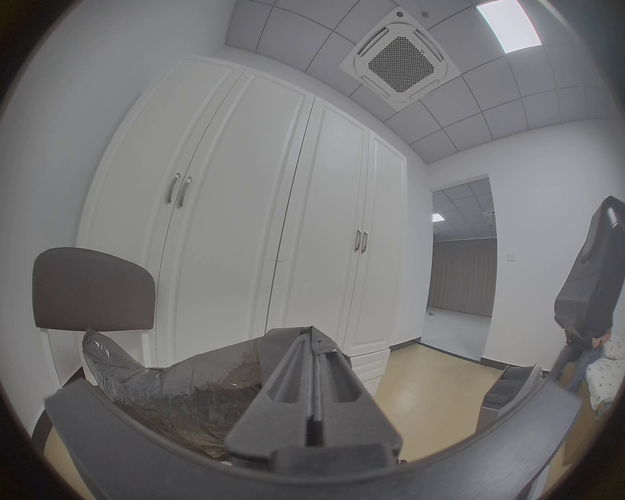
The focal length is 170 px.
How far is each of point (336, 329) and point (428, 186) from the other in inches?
108.43

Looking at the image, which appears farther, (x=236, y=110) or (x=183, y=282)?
(x=236, y=110)

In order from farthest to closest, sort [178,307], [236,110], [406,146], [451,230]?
[451,230] → [406,146] → [236,110] → [178,307]

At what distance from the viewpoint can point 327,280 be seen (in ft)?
2.38

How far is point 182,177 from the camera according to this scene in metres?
0.47

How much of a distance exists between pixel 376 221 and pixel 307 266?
1.538ft

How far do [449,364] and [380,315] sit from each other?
5.178ft

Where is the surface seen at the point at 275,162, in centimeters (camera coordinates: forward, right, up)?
(62.5, -15.0, 35.8)

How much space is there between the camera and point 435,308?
5072 mm

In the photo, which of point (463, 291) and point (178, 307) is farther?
point (463, 291)

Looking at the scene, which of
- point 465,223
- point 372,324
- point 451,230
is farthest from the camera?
point 451,230

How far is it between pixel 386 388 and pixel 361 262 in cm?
112.9

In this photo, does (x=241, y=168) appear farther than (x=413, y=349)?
No

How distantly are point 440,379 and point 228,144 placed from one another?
2296 mm

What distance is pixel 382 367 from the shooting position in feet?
2.91

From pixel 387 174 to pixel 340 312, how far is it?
856 mm

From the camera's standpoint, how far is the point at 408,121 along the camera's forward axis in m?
1.67

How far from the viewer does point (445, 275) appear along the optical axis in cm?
476.8

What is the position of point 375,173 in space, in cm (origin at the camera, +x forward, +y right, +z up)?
(88.5, 36.0, 44.7)

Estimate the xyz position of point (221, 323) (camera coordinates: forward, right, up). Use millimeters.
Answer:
(522, -321, -255)

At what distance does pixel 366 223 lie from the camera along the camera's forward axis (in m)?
0.84

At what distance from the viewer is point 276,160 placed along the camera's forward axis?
628mm

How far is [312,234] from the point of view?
695 mm
